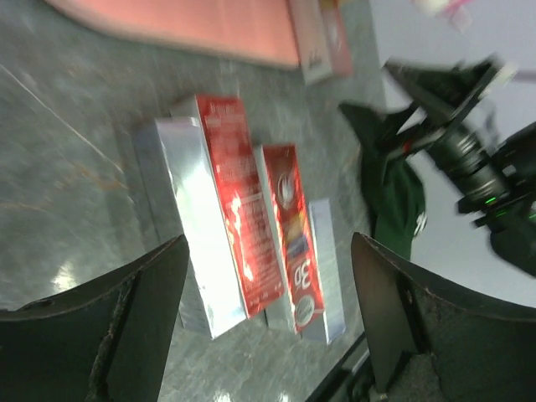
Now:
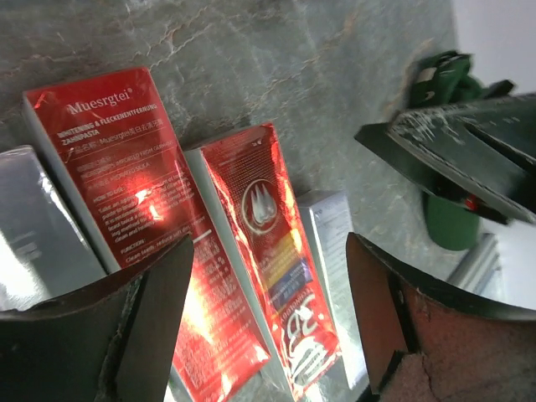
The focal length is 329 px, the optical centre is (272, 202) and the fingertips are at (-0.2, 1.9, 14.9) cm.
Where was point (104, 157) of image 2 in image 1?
[221, 137]
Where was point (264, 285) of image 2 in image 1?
[284, 240]
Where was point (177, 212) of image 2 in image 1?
[248, 178]
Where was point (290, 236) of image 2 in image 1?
[298, 215]
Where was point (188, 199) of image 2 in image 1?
[253, 174]
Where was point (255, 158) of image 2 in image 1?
[285, 162]
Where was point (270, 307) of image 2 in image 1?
[286, 256]
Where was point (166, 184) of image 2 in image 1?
[244, 162]
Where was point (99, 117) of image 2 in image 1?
[221, 115]
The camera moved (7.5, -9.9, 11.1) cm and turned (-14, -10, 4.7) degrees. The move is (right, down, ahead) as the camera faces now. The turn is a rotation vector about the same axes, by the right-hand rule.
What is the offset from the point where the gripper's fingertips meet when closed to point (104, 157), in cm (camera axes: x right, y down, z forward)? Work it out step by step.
In image 1: (221, 137)
Lens distortion: small
Without the rotation = (221, 137) rotated by (14, 10, -4.7) degrees = (268, 51)
Disparity in x = 268 - 104 = 164 px
Pixels from centre = 268 - 272 = -4 px
Depth = (focal length * move right - pixels from centre * move ahead) / disparity = (329 * 7.5 - (-4) * 11.1) / 164 = (2467.5 - (-44.4)) / 164 = 2511.9 / 164 = 15.3 cm
Right of the camera = (x - centre x) * depth / focal length = (104 - 272) * 15.3 / 329 = -7.8 cm
Down from the camera = (y - centre y) * depth / focal length = (157 - 202) * 15.3 / 329 = -2.1 cm
Offset = (right, down, depth) - fingertips = (-7.8, -2.1, 15.3) - (-0.2, 1.9, 14.9) = (-7.6, -4.0, 0.4) cm
Between the fingers? no
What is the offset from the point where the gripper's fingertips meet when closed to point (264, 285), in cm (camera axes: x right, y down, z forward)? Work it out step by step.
In image 1: (284, 240)
Lens distortion: small
Without the rotation = (284, 240) rotated by (14, 10, -4.7) degrees = (343, 155)
Disparity in y = 155 - 285 = -130 px
Pixels from centre = 155 - 202 = -47 px
Depth = (focal length * move down - pixels from centre * move ahead) / disparity = (329 * (-9.9) - (-47) * 11.1) / (-130) = (-3257.1 - (-521.7)) / (-130) = -2735.4 / (-130) = 21.0 cm
Right of the camera = (x - centre x) * depth / focal length = (264 - 272) * 21.0 / 329 = -0.5 cm
Down from the camera = (y - centre y) * depth / focal length = (285 - 202) * 21.0 / 329 = 5.3 cm
Offset = (right, down, depth) - fingertips = (-0.5, 5.3, 21.0) - (-0.2, 1.9, 14.9) = (-0.3, 3.4, 6.1) cm
Between the fingers? no
